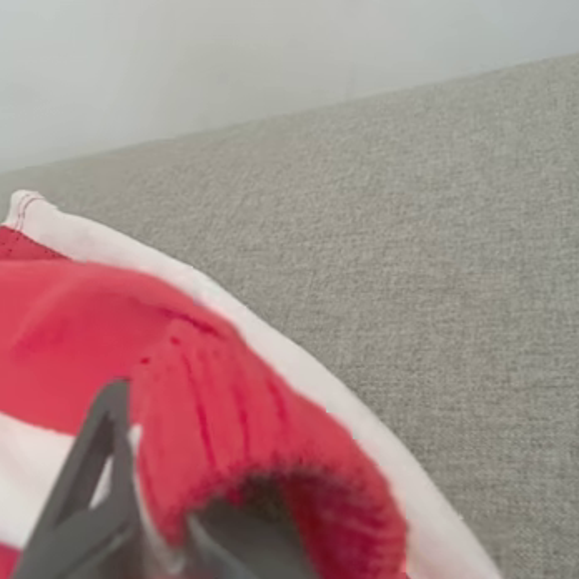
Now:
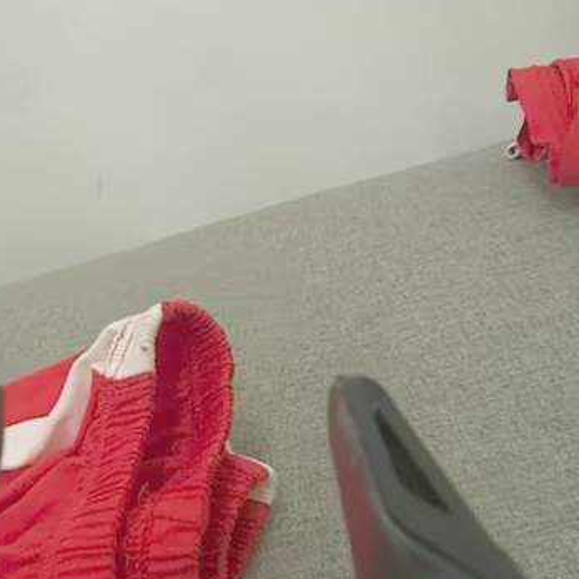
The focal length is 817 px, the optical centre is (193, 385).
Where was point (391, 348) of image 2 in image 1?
out of view
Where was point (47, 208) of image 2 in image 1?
[284, 24]
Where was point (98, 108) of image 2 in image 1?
out of view
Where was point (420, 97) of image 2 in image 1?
out of view
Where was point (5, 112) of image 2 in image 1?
out of view
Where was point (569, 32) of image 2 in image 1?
out of view
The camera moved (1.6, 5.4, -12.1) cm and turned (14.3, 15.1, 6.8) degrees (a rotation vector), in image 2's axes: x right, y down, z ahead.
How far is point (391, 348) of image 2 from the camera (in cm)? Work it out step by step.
Match in image 1: out of view, so can't triangulate
Estimated depth ≈ 30.8 cm
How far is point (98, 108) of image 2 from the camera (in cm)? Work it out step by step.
Match in image 1: out of view, so can't triangulate
Estimated depth ≈ 63.0 cm
